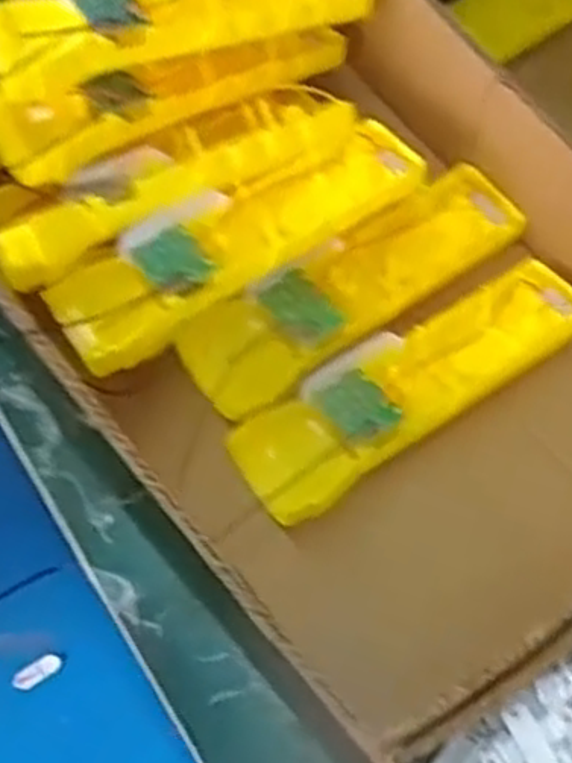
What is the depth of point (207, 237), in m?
0.42
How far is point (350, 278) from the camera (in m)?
0.44
